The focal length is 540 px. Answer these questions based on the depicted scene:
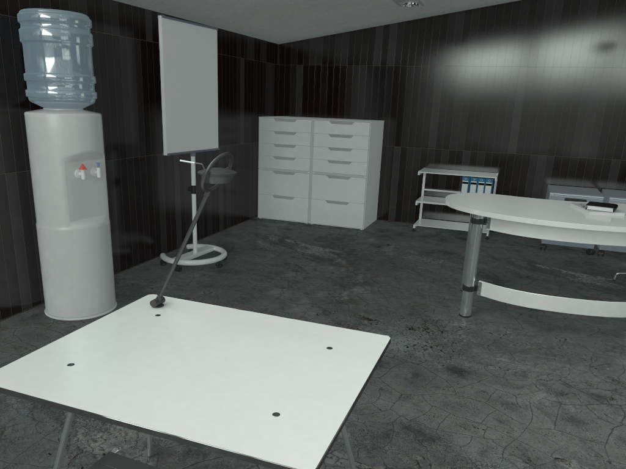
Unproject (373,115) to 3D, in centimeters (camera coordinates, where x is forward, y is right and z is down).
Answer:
(621, 70, -137)

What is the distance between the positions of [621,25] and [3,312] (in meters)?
5.76

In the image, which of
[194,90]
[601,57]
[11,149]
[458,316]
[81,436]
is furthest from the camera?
[601,57]

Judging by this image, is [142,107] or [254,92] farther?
[254,92]

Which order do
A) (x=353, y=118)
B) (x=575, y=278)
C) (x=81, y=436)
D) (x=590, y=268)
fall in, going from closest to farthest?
(x=81, y=436), (x=575, y=278), (x=590, y=268), (x=353, y=118)

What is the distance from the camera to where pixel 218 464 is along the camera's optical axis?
6.89ft

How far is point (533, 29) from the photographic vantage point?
5471mm

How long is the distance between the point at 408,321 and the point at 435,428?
1.16 meters

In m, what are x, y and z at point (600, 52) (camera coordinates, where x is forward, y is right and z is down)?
(5.31, 2.81, -1.79)

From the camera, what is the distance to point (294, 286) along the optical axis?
160 inches

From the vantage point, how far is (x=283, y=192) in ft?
20.3

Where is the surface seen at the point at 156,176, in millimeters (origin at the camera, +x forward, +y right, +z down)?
(4525, -1304, -482)

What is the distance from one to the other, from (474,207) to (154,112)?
2.64m

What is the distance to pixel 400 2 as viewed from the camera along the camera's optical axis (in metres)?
4.24

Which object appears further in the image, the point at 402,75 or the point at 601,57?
the point at 402,75

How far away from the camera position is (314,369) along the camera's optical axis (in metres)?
1.47

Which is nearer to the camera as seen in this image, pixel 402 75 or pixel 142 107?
pixel 142 107

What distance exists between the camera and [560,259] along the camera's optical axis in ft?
16.6

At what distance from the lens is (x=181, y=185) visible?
4882mm

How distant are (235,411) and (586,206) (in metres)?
3.01

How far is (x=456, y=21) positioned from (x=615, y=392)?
4273mm

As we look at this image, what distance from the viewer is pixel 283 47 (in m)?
6.43

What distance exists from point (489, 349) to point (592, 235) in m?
0.88
